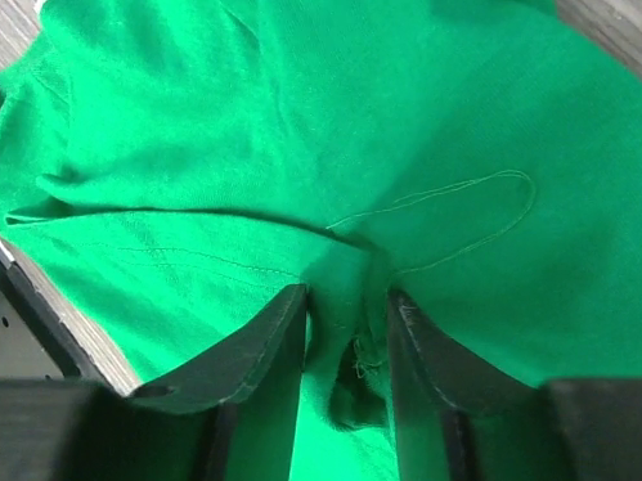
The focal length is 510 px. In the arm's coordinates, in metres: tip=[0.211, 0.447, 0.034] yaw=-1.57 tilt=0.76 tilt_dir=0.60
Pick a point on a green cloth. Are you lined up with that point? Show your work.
Green cloth: at (238, 116)
Going straight down, the gripper lands at: (343, 301)
Gap right in the image: about -0.034 m
Gap up in the image: about 0.052 m
Image right, in the arm's axes = (cos(yaw), sin(yaw)) = (cos(-1.57), sin(-1.57)) = (0.001, -1.000)
Image up, in the arm's axes = (-sin(yaw), cos(yaw)) = (1.000, 0.001)
Move = gap right * image right + gap up * image up = -0.034 * (0.001, -1.000) + 0.052 * (1.000, 0.001) = (0.052, 0.034) m
Goal = tip + move = (0.211, 0.447) + (0.052, 0.034) = (0.263, 0.481) m
Distance to move = sqrt(0.052^2 + 0.034^2) = 0.062 m
Lined up (within 0.02 m)? 0.062 >= 0.02, so no
